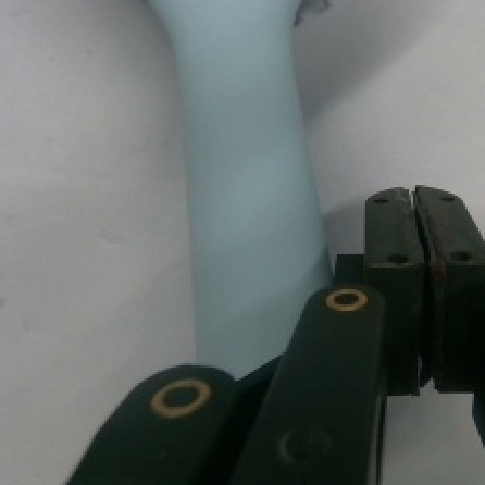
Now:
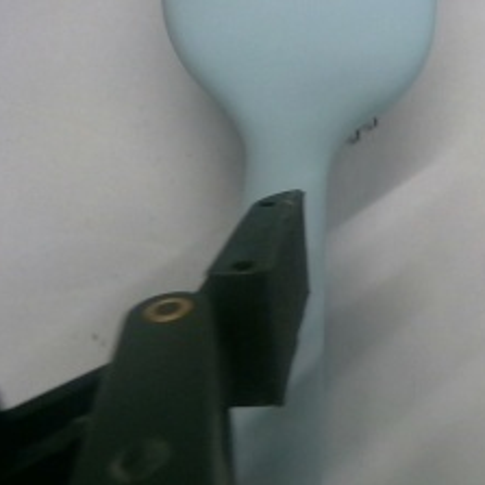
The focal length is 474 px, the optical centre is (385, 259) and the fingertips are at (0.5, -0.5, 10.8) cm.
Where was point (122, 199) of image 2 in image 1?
[8, 116]
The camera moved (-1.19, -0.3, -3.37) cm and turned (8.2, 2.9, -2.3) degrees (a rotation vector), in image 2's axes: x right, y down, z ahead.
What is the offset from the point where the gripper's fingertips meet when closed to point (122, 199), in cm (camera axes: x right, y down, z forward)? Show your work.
In image 1: (8, 116)
Lens distortion: small
Corrected for the turn = (8, 116) rotated by (-8.2, -2.9, 2.3) degrees = (-14, 168)
Shift in x = -14 − 122 = -136 px
Pixels from centre = -14 − 385 = -399 px
Depth = (focal length × move right − pixels from centre × move ahead) / shift = (474 × (-1.19) − (-399) × (-3.37)) / (-136) = (-564.06 − 1344.63) / (-136) = -1908.69 / (-136) = 14.0 cm
Right of the camera = (x − centre x) × depth / focal length = (122 − 385) × 14.0 / 474 = -7.8 cm
Down from the camera = (y − centre y) × depth / focal length = (199 − 259) × 14.0 / 474 = -1.8 cm
From the fingertips = (right, down, depth) − fingertips = (-7.8, -1.8, 14.0) − (0.5, -0.5, 10.8) = (-8.3, -1.3, 3.2) cm
Between the fingers? no
